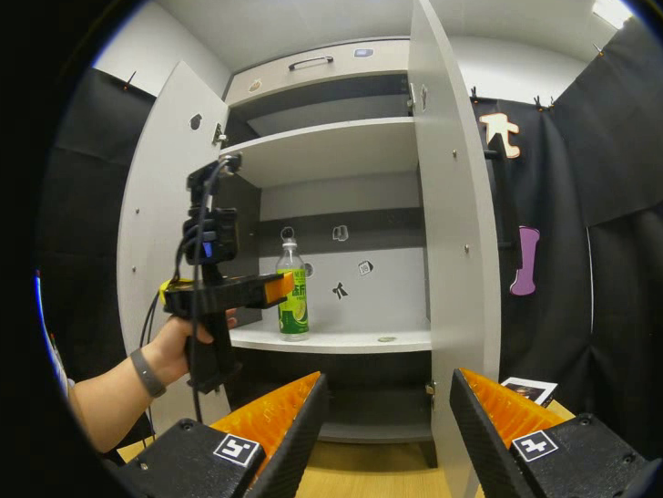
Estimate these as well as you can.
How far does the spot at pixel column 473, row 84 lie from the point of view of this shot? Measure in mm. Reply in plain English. It's 855 millimeters away.
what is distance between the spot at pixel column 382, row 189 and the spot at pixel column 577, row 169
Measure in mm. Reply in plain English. That's roughly 854 millimeters.
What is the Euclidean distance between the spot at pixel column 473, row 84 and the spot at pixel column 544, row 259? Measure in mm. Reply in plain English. About 905 millimeters.
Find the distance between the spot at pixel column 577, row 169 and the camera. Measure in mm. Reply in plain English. It's 710 millimeters away.
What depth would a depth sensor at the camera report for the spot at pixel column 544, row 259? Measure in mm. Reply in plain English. The depth is 757 millimeters.
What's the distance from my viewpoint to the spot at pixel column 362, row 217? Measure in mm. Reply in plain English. Estimated at 740 millimeters.
